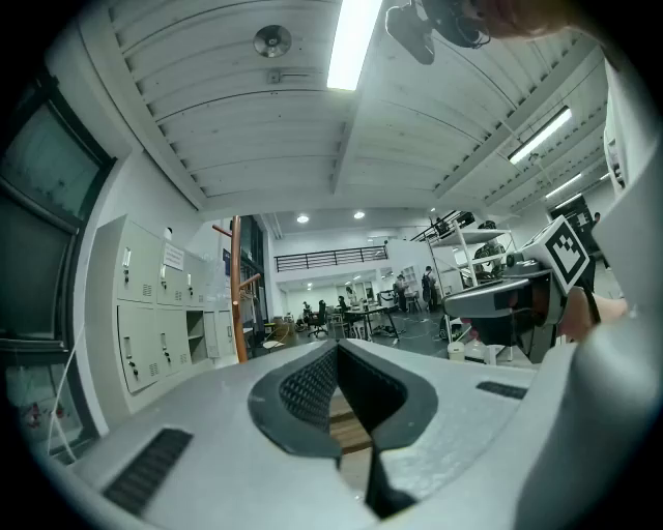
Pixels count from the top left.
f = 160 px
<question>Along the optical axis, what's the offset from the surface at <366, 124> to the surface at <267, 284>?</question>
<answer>It's 433 cm deeper.</answer>
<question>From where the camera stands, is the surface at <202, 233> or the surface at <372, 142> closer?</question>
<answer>The surface at <372, 142>.</answer>
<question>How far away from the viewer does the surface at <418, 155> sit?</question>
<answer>Looks like 169 cm.</answer>
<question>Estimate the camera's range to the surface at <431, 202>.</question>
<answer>Roughly 247 cm from the viewpoint.</answer>
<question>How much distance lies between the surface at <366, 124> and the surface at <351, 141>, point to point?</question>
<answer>Estimated: 25 cm.</answer>
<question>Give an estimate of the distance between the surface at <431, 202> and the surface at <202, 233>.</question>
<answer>Estimated: 376 cm.</answer>
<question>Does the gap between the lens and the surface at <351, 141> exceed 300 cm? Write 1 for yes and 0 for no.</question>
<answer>0</answer>
